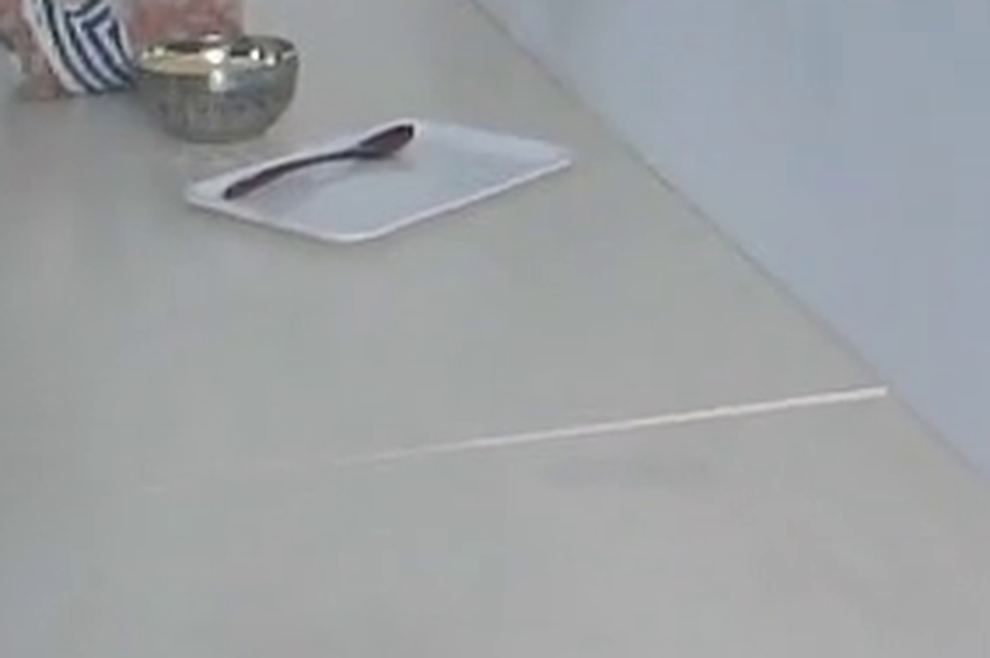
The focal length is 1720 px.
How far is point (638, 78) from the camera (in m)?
1.15
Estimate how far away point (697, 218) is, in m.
1.10
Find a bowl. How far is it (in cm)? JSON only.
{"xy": [208, 85], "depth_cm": 126.4}
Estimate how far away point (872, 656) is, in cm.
67.6
